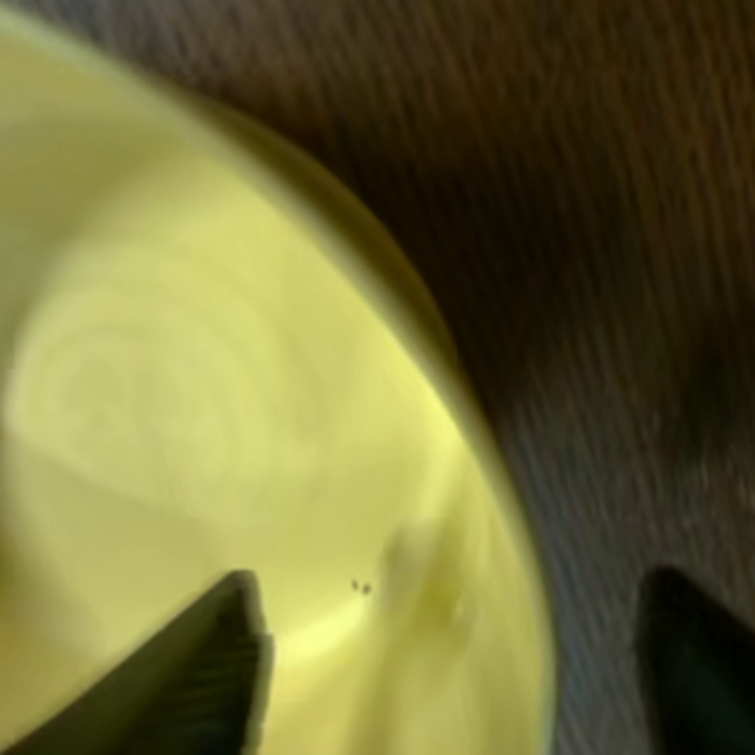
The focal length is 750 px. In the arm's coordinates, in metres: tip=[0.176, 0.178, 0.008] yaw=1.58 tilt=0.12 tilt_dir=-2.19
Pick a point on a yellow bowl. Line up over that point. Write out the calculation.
Yellow bowl: pixel (91, 379)
Going straight down, the gripper lands at: (467, 516)
Offset right in the image: about -0.060 m
Offset up in the image: about 0.018 m
Image right, in the arm's axes = (cos(yaw), sin(yaw)) = (cos(1.58), sin(1.58)) = (-0.009, 1.000)
Image up, in the arm's axes = (-sin(yaw), cos(yaw)) = (-1.000, -0.009)
Move = offset right * image right + offset up * image up = -0.060 * (-0.009, 1.000) + 0.018 * (-1.000, -0.009) = (-0.017, -0.060) m
Target = tip + move = (0.176, 0.178) + (-0.017, -0.060) = (0.159, 0.118) m
Distance to move = sqrt((-0.017)^2 + (-0.060)^2) = 0.062 m
Lined up before the move (within 0.02 m)? 0.062 >= 0.02, so no
